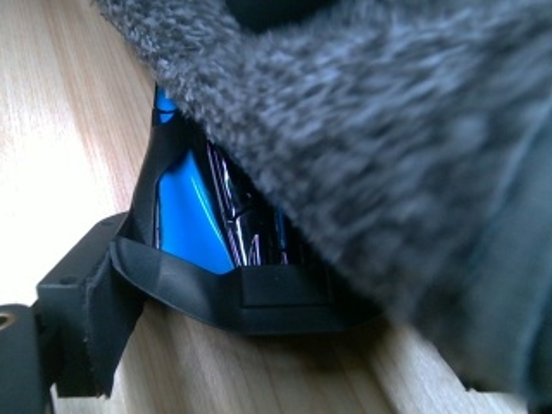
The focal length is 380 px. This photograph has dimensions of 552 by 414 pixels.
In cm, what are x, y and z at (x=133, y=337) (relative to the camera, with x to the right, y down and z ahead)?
(-3.8, 3.4, 9.5)

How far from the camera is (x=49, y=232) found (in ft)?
0.35

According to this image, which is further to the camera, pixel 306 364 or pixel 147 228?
pixel 306 364

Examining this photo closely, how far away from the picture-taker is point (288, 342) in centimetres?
10.0

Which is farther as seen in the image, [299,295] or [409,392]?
[409,392]

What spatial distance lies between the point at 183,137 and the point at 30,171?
6.8 cm

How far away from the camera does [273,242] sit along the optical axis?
7.7 cm

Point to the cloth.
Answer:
[411,156]

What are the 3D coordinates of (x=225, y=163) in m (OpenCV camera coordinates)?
(-0.011, -0.010, 0.083)

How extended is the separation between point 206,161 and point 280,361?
5.5cm

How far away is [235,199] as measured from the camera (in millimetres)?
80

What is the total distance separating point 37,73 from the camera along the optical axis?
0.14 m

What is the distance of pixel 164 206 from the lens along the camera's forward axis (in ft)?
0.25

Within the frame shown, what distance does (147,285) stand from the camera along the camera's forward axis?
65 mm

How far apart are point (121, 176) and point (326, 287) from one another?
0.08 metres

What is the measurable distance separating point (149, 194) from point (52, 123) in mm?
79

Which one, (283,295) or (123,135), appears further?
(123,135)

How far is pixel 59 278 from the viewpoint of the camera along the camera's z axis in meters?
0.06
